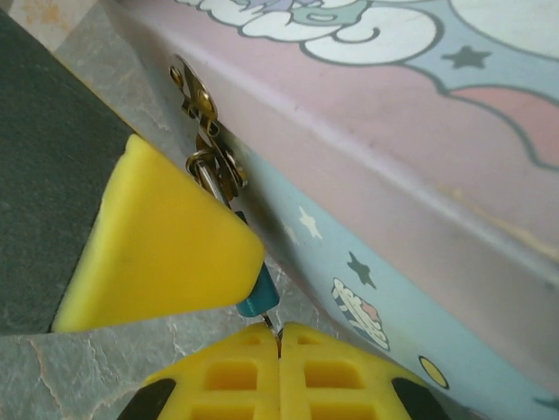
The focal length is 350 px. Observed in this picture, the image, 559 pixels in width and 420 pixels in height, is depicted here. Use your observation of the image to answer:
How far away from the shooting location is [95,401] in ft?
0.652

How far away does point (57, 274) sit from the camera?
2.23 inches

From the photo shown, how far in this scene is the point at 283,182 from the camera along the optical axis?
7.1cm

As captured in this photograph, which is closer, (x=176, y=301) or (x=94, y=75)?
(x=176, y=301)

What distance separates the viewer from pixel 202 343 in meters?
0.180

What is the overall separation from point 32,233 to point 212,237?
1.17 inches

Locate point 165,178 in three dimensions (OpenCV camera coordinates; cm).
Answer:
(-2.0, -0.5, 6.1)

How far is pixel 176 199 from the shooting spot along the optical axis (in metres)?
0.063

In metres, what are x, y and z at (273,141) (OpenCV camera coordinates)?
(-0.001, -0.012, 0.063)

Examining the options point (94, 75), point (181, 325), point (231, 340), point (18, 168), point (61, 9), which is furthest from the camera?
point (61, 9)

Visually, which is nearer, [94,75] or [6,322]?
[6,322]

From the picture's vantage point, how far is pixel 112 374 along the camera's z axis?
0.661ft

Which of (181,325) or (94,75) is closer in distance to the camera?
(181,325)

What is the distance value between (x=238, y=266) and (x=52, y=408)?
0.714 feet

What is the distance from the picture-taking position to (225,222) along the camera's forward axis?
2.81 inches

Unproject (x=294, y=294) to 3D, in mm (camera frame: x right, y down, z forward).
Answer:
(7, 40, 166)

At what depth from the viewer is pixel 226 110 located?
7.1cm

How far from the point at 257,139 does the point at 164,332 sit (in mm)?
163

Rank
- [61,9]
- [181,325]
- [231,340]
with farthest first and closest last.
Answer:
[61,9] → [181,325] → [231,340]

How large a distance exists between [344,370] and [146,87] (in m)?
0.319

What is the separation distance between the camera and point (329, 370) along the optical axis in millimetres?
73

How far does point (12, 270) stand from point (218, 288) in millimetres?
35

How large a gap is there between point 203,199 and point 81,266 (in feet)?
0.077
